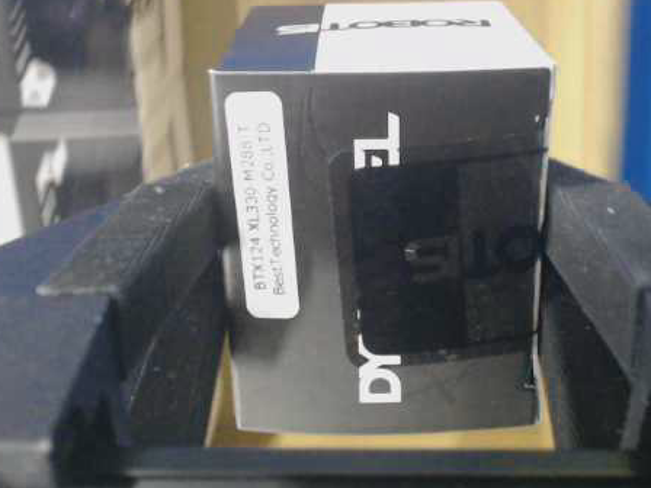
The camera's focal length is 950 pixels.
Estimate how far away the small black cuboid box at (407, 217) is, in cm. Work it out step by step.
True span ≈ 4.4 cm
Opposite edges: (224, 221), (541, 215)
Span in the image = √((541 - 224)² + (221 - 215)²) = 317 px
Depth = focal length · true span / span in the image = 950 · 4.4 / 317 = 13.2 cm
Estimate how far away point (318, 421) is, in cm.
14.6
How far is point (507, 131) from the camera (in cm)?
12.6
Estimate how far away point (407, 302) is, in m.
0.137
